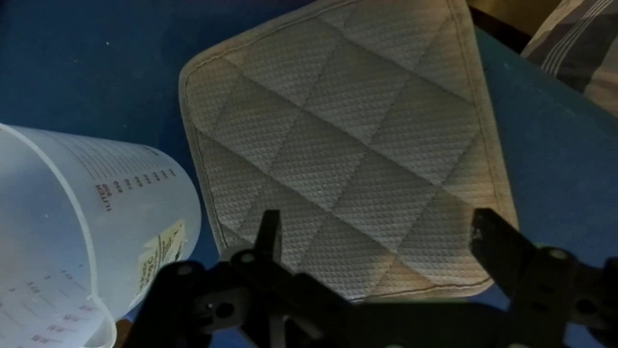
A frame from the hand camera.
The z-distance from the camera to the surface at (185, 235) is 0.249m.
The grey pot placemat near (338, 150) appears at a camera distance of 0.249m.
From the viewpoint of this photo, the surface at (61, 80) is 0.303m away.
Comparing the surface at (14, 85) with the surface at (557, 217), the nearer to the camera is the surface at (557, 217).
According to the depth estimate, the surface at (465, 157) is 0.229m from the camera.
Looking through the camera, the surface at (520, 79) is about 0.221m away.
